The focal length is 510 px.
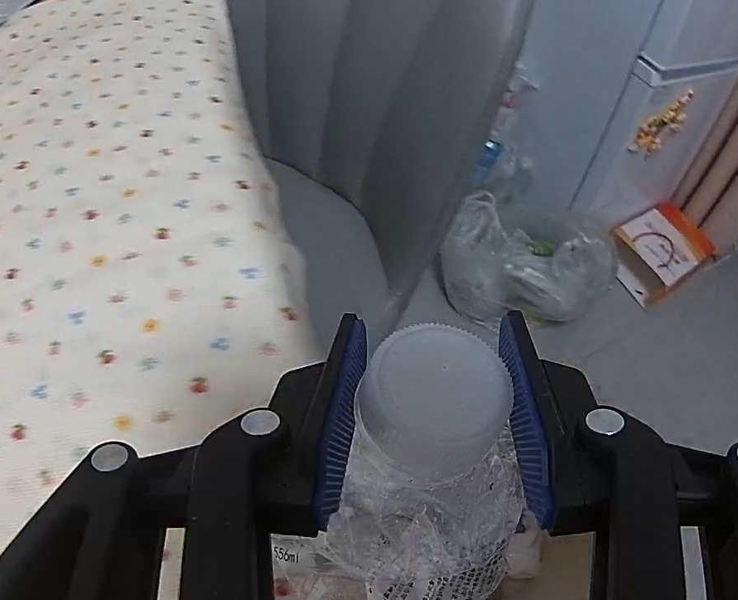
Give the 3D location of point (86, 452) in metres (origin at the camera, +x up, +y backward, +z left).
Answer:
(-0.068, -0.183, 0.118)

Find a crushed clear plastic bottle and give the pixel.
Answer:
[429, 506]

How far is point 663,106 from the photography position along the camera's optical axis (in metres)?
0.829

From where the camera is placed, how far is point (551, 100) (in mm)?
1004

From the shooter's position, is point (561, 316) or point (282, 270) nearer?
point (282, 270)

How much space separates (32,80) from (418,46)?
15.10 inches

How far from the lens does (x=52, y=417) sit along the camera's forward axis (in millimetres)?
188

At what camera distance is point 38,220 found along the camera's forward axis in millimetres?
244

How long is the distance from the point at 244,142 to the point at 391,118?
289 mm

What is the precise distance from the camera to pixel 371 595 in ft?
0.434

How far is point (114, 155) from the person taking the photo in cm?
27.8

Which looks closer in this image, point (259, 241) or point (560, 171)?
point (259, 241)

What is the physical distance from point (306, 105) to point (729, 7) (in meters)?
0.819

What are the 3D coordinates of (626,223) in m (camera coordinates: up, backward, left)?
(0.178, -1.173, -0.654)

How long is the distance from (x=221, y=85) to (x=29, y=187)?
15.7 cm

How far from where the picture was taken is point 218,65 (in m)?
0.350

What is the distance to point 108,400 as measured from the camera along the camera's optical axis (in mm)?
198

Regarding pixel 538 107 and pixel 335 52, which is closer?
pixel 335 52
